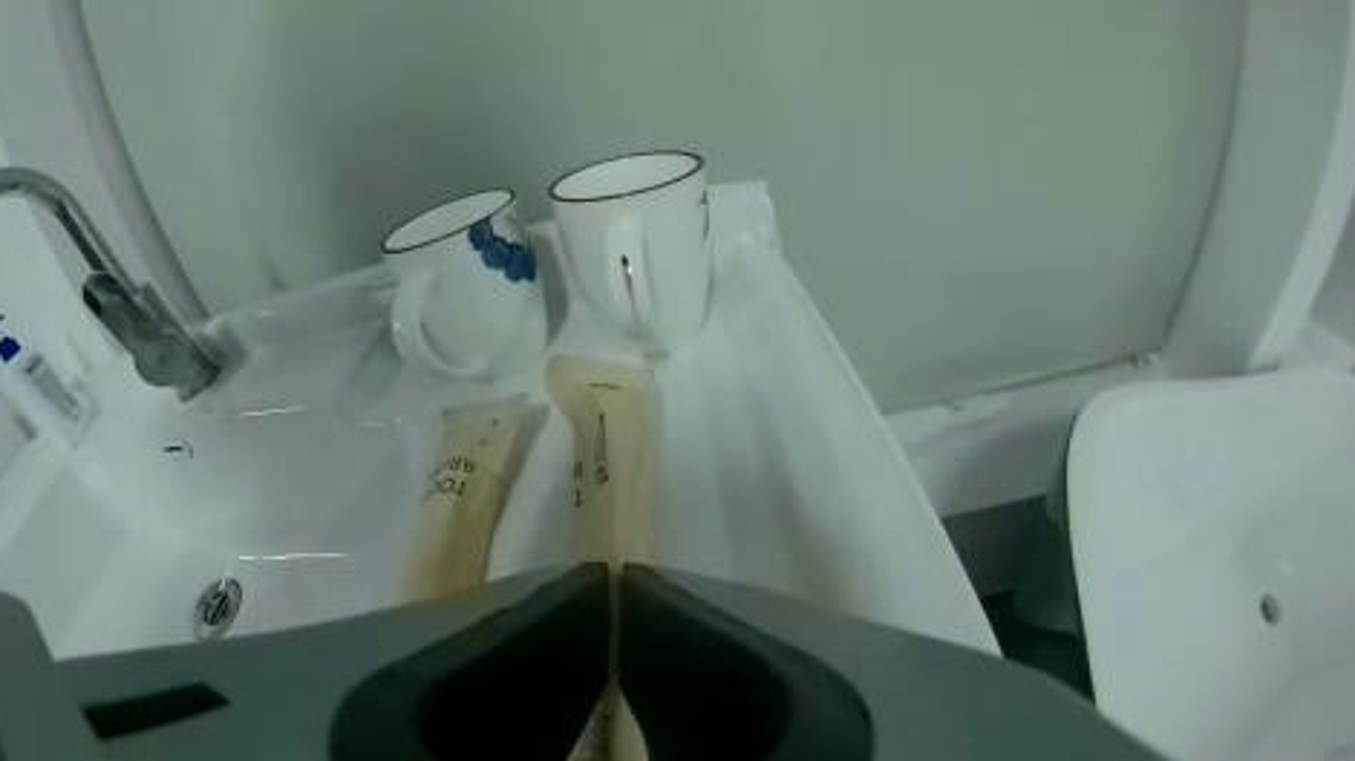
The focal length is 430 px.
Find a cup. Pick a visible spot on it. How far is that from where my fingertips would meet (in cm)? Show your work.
Where the fingertips would meet: pixel (598, 553), depth ≈ 10.7 cm
Cup: pixel (627, 214), depth ≈ 18.3 cm
Forward = object depth - fingertip depth = 18.3 - 10.7 = 7.6 cm
Right of the fingertips ≈ 0.8 cm
Down from the fingertips ≈ -11.1 cm
Total distance = √(forward² + right² + down²) = √(7.6² + 0.8² + (-11.1)²) = 13.5 cm
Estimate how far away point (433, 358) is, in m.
0.217
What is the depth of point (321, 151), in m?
0.382
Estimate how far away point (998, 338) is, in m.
0.492
